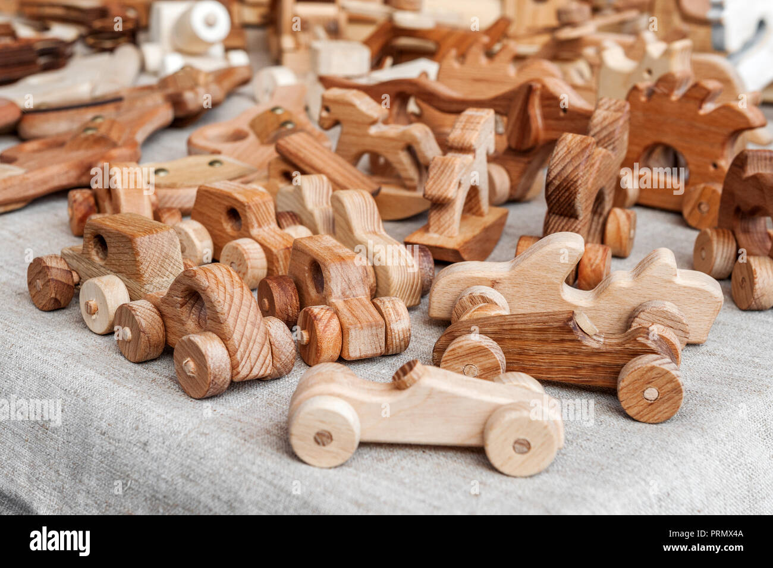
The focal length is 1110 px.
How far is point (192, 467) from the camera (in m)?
0.52
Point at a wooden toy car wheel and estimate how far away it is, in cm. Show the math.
Position in the image: (520, 439)
Edge pixels: (486, 425), (555, 454)
Apparent span = sqrt((555 - 486)^2 + (454 - 425)^2) = 75 px
Real span: about 3.4 cm
Distance = focal length * real span / apparent span = 1110 * 3.4 / 75 = 50.3 cm
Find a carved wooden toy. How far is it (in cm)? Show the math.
Position in the image: (596, 305)
Edge pixels: (436, 279), (721, 295)
Apparent span = sqrt((721 - 436)^2 + (295 - 279)^2) = 285 px
Real span: about 15.9 cm
Distance = focal length * real span / apparent span = 1110 * 15.9 / 285 = 61.9 cm
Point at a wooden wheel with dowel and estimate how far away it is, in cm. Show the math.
Position in the image: (102, 301)
Edge pixels: (93, 331), (110, 274)
Apparent span = sqrt((110 - 93)^2 + (331 - 274)^2) = 59 px
Real span: about 3.2 cm
Distance = focal length * real span / apparent span = 1110 * 3.2 / 59 = 60.2 cm
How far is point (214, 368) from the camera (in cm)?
53.7
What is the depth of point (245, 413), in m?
0.55
